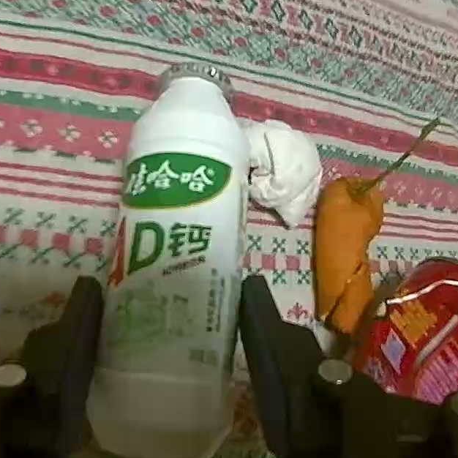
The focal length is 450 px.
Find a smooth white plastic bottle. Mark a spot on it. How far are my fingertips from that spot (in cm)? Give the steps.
Where the fingertips would meet: pixel (169, 295), depth ≈ 13.1 cm
Smooth white plastic bottle: pixel (161, 393), depth ≈ 9.5 cm
Forward = object depth - fingertip depth = 9.5 - 13.1 = -3.6 cm
Right of the fingertips ≈ -0.2 cm
Down from the fingertips ≈ 1.5 cm
Total distance = sqrt(forward^2 + right^2 + down^2) = sqrt((-3.6)^2 + (-0.2)^2 + 1.5^2) = 3.9 cm
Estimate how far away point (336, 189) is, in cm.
17.7
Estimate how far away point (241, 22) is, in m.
0.215
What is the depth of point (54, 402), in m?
0.071
